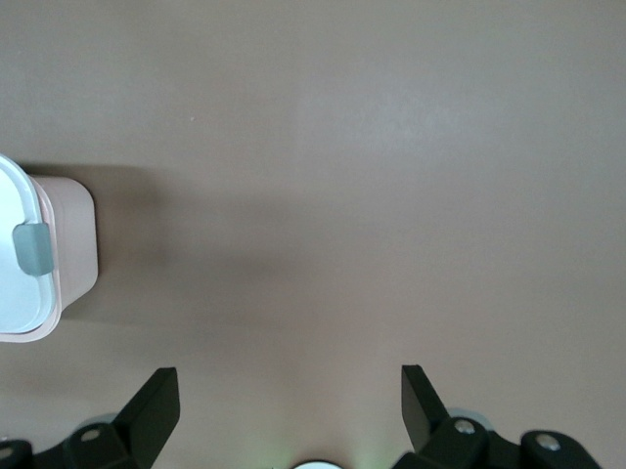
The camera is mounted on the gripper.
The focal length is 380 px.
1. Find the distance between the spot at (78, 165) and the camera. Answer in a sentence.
The spot at (78, 165) lies at roughly 603 millimeters from the camera.
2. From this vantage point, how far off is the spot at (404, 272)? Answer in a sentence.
The estimated depth of the spot at (404, 272) from the camera is 613 millimeters.
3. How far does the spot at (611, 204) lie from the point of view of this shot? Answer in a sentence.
The depth of the spot at (611, 204) is 573 millimeters.
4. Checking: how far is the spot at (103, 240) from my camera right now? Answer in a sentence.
The image puts the spot at (103, 240) at a depth of 629 millimeters.
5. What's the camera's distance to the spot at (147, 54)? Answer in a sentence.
The spot at (147, 54) is at a depth of 560 millimeters.
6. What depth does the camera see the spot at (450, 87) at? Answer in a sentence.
The range from the camera to the spot at (450, 87) is 547 millimeters.
